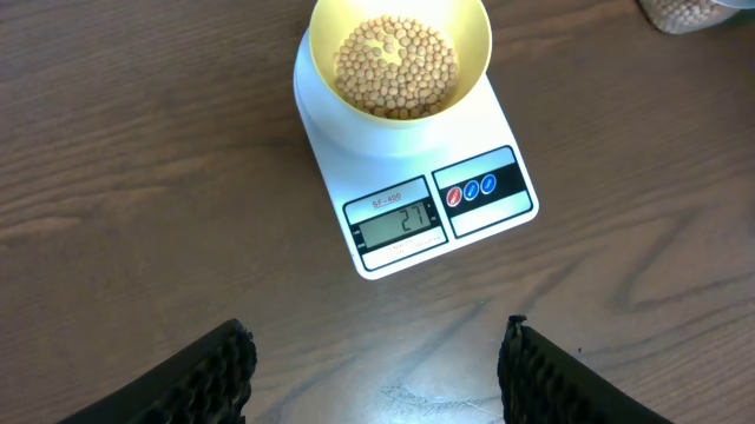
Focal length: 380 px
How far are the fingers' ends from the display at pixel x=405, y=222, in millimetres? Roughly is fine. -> 201
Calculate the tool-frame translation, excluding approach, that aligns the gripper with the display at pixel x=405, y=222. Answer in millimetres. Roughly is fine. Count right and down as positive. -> 19, 64
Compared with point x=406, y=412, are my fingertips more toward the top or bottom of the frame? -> Top
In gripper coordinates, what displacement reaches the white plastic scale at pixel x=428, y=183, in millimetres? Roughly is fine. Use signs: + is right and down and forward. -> 37, 38, 205
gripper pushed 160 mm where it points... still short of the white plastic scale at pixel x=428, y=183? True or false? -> True
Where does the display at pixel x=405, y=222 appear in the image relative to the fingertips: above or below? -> Above
